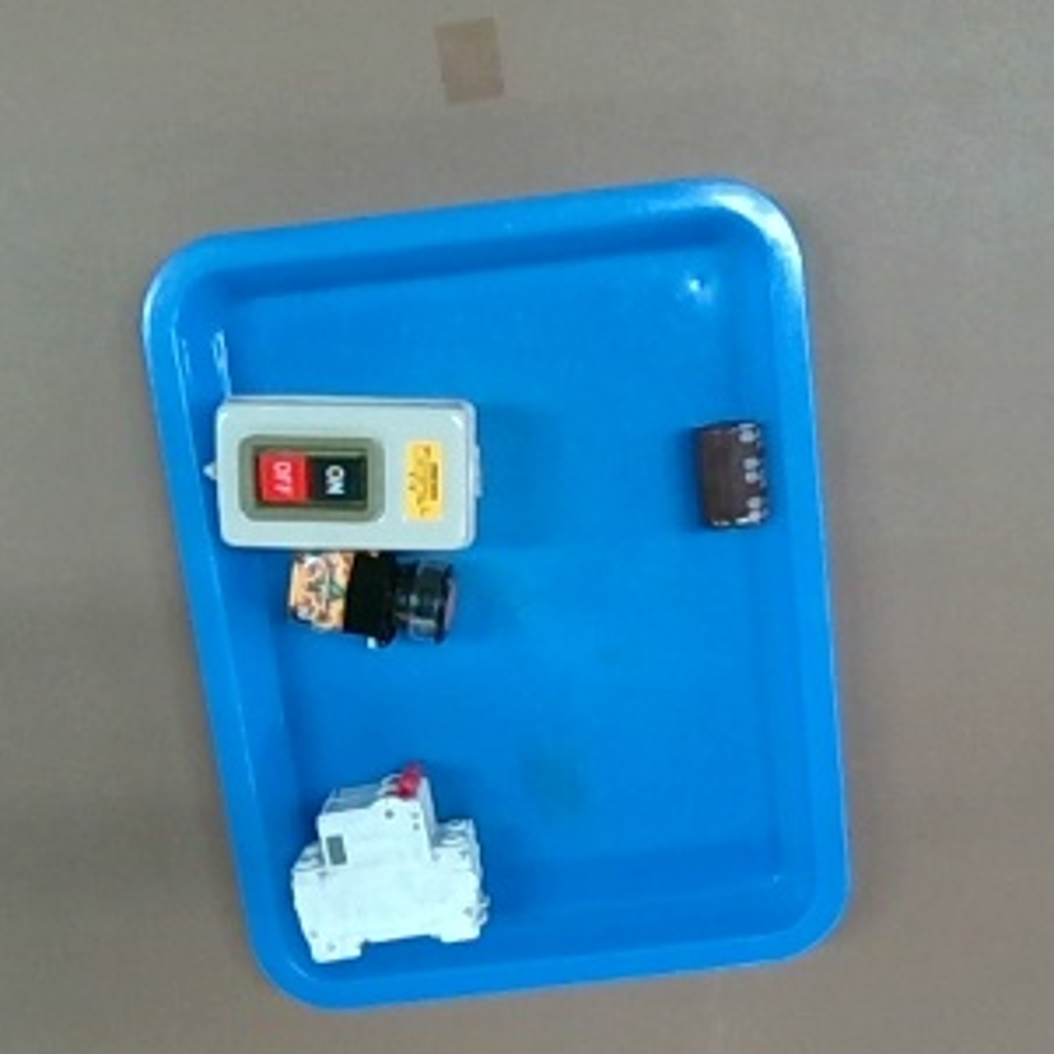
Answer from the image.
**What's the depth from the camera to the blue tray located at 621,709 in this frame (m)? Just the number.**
0.603

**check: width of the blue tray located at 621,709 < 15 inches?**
Yes

